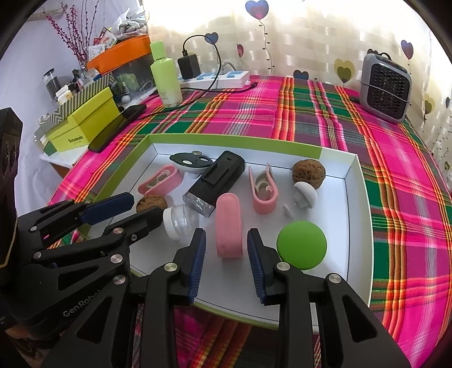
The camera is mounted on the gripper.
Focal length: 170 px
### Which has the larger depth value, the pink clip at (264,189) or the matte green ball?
pink clip

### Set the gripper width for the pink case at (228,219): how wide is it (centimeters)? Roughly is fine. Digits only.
2

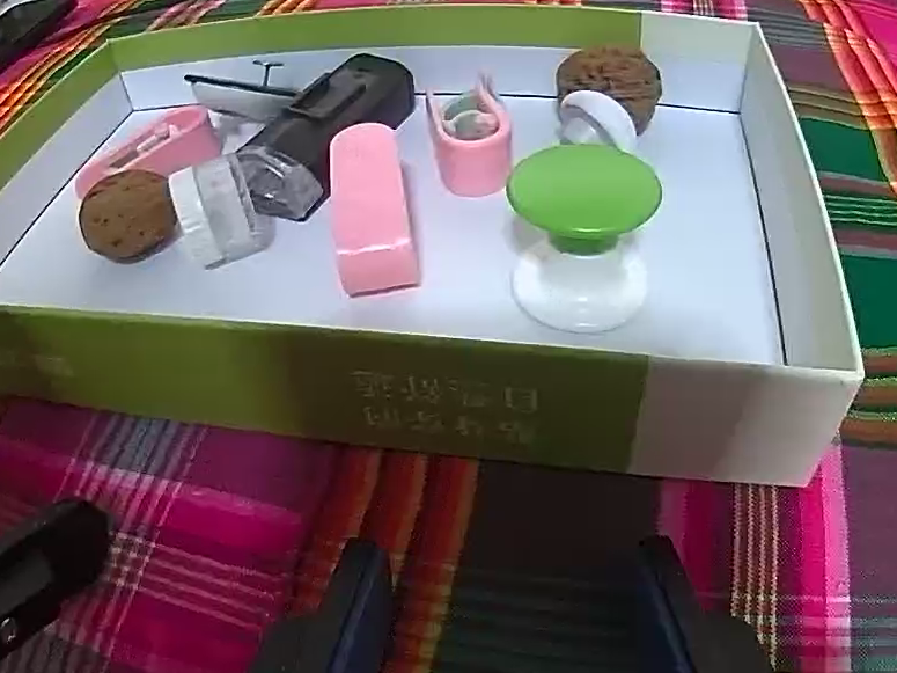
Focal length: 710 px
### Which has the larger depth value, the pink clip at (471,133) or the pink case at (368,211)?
pink clip

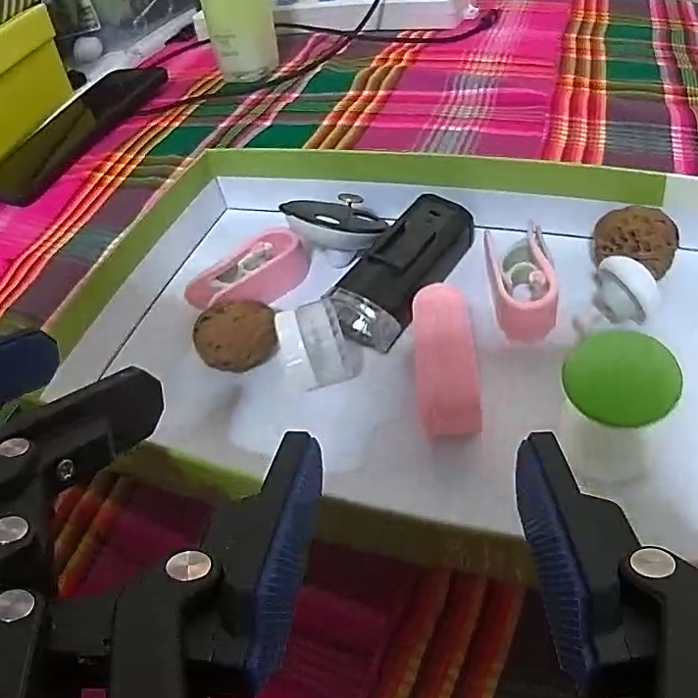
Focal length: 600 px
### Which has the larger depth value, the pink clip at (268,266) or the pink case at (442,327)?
pink clip

